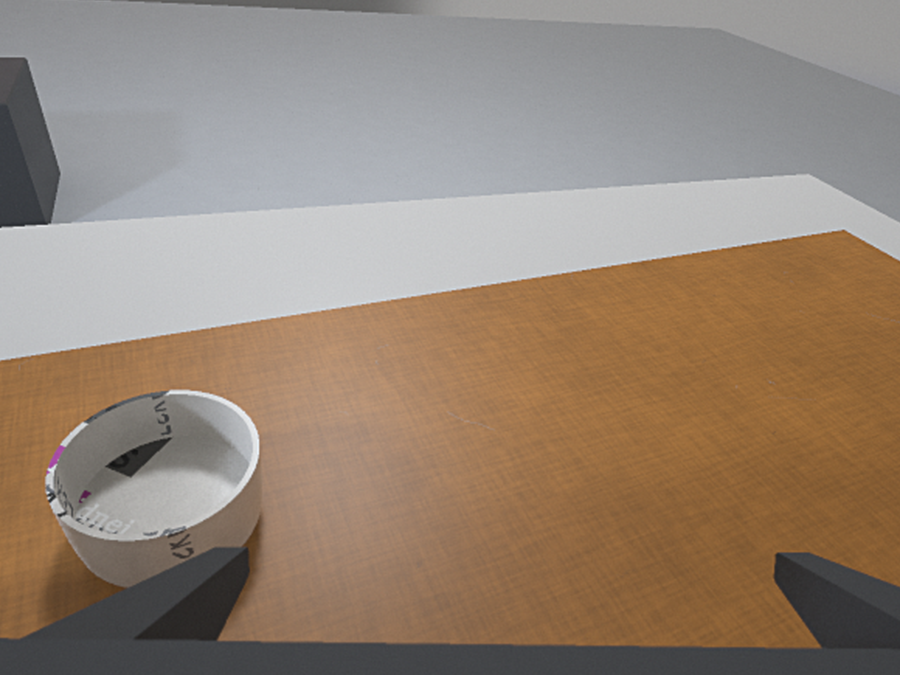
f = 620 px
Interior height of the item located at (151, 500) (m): 0.020
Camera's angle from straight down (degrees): 53
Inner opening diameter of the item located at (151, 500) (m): 0.055
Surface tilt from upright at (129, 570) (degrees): 3
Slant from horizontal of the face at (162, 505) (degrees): 0
